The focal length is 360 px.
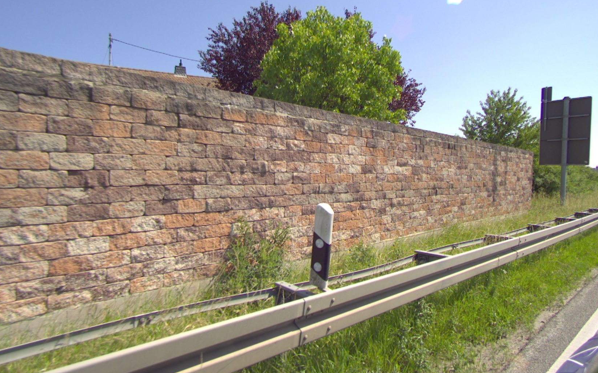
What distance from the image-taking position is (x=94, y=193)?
10.9 ft

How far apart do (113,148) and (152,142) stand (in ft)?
1.31

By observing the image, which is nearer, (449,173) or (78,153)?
(78,153)

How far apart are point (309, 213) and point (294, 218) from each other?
12.1 inches

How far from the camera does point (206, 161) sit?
4.15 m

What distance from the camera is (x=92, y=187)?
334 centimetres

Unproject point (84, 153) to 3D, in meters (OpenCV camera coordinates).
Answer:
(-1.96, -0.29, 3.24)

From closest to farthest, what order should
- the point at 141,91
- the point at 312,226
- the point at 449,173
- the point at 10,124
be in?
the point at 10,124 < the point at 141,91 < the point at 312,226 < the point at 449,173

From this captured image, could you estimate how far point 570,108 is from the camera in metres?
16.4

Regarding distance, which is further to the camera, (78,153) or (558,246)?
(558,246)

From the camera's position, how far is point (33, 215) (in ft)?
9.85

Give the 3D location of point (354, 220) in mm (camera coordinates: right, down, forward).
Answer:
(945, 551, 6169)

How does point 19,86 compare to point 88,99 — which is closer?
point 19,86

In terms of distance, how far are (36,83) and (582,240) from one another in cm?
975

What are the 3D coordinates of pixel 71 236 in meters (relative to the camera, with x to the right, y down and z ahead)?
(-2.05, 0.44, 3.20)

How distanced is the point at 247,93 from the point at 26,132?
7.71 feet

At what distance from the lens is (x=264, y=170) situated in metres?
4.75

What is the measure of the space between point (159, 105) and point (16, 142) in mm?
1270

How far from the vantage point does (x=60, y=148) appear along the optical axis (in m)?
3.10

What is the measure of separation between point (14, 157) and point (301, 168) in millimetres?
3316

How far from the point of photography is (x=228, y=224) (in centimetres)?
441

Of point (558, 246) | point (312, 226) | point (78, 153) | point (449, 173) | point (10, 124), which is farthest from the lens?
point (449, 173)

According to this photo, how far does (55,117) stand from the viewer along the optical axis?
121 inches
